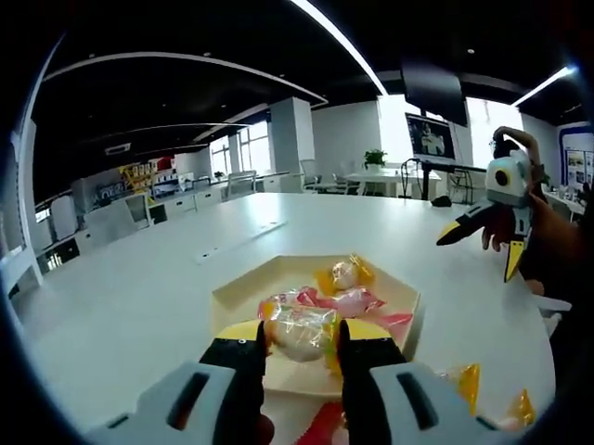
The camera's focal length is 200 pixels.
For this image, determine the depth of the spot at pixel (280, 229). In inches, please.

19.5 in

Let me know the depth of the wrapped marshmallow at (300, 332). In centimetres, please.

8.4 cm

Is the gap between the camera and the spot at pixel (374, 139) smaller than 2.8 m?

No

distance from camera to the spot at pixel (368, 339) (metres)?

0.076 m

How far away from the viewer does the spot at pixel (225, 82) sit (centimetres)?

268.1 cm

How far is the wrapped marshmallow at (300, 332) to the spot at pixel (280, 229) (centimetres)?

41.8 cm

